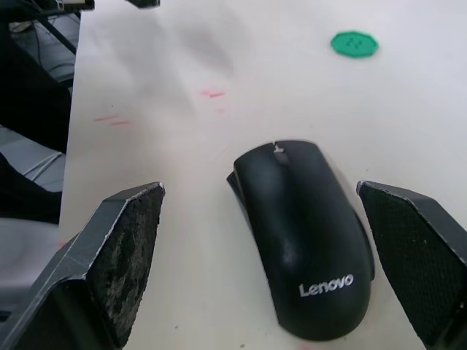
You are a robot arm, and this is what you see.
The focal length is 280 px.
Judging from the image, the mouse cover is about 11.4 centimeters long.
